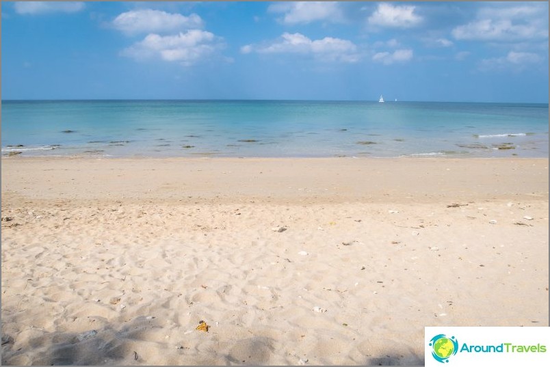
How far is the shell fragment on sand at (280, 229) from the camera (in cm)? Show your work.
Endpoints: (271, 229), (287, 229)
Real size ≈ 27.2 cm
Size in pixels = 287 - 271 = 16 px
Focal length ≈ 400 px
Distance from the camera = focal length · real size / size in pixels = 400 · 27.2 / 16 = 680.0 cm
